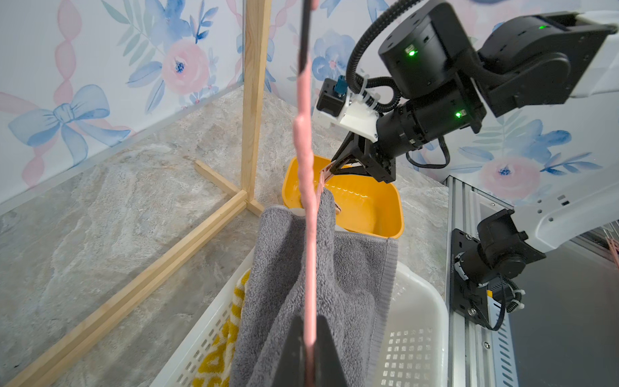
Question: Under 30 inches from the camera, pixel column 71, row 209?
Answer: Yes.

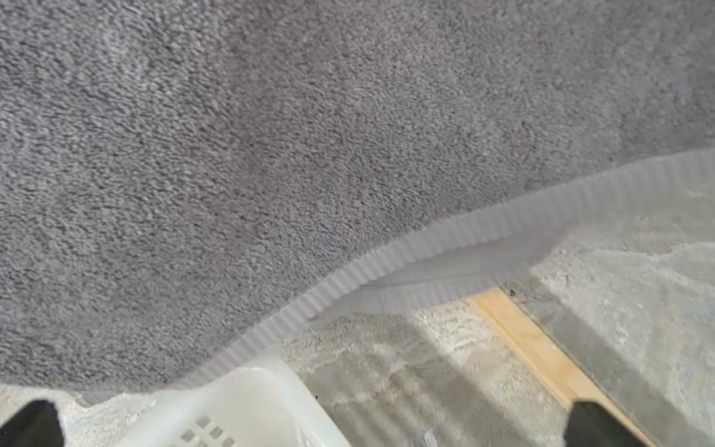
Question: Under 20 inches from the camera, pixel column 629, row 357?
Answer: Yes.

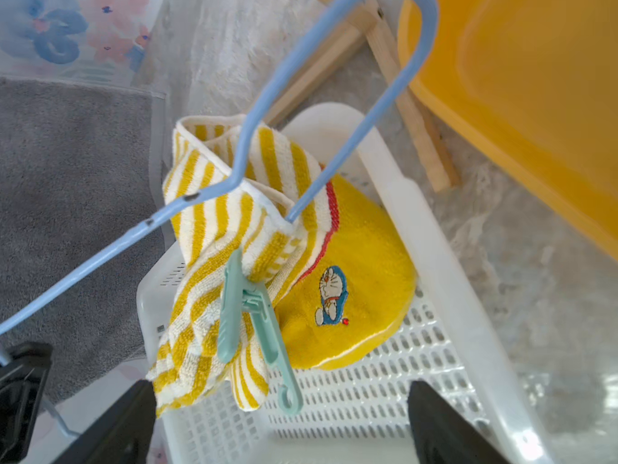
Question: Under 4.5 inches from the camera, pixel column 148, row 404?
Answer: Yes.

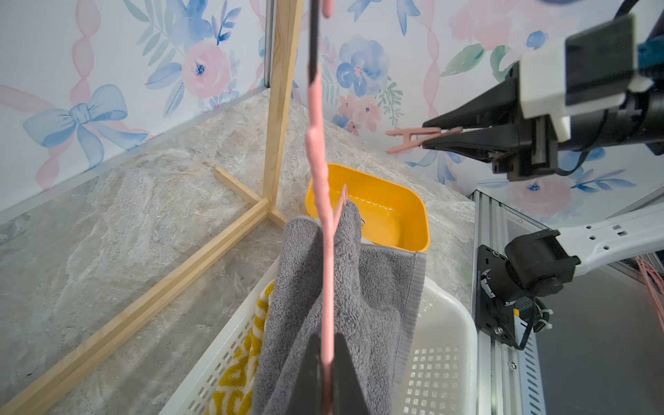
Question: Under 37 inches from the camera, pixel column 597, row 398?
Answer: Yes.

